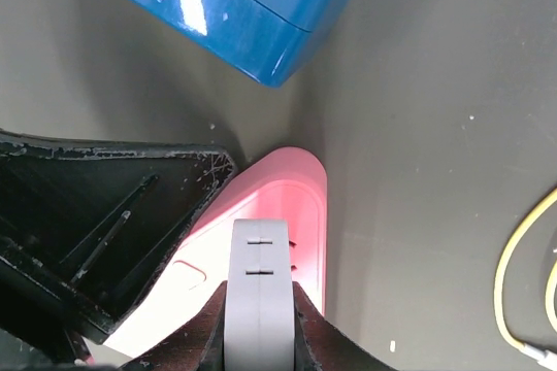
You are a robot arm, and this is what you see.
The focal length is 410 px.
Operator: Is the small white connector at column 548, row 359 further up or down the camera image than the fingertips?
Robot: down
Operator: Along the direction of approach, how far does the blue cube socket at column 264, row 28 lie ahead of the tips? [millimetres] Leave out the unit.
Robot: 11
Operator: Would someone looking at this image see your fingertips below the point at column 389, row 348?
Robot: no
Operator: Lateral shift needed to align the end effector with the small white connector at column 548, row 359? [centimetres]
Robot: 13.0 to the right
